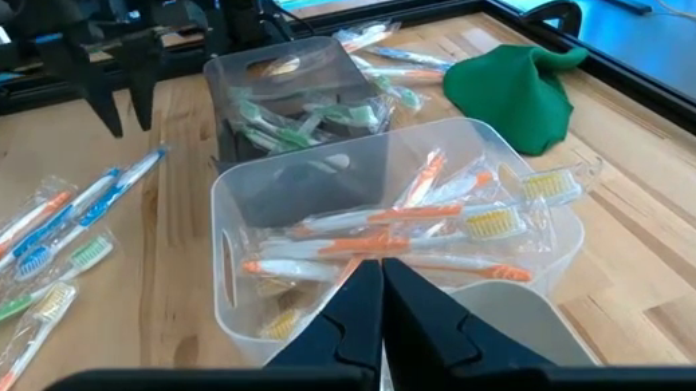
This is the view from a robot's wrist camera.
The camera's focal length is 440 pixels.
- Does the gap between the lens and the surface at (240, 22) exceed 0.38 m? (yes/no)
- Yes.
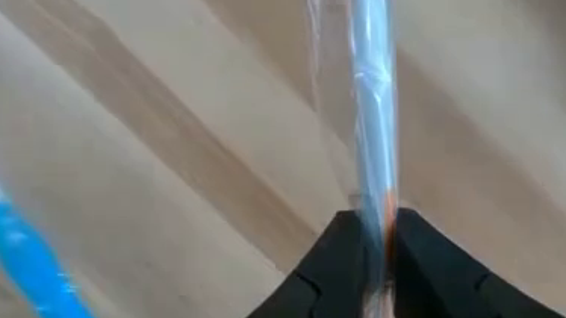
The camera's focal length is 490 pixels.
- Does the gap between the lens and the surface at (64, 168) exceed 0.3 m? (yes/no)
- No.
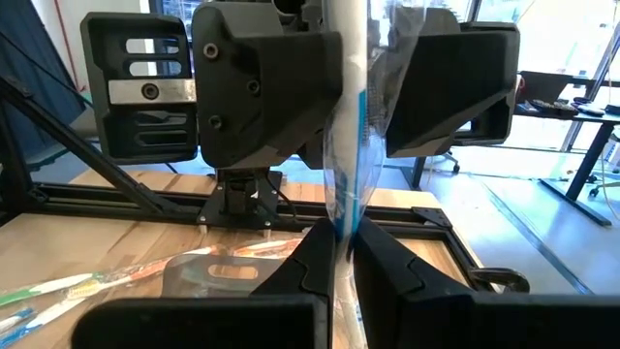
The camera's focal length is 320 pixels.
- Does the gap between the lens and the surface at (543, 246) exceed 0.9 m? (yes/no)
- Yes.
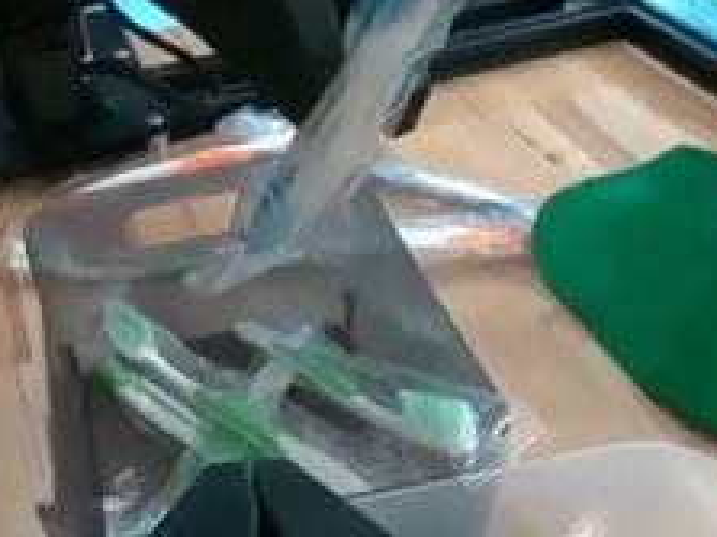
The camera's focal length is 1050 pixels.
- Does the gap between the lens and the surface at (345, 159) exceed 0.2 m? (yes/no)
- No.
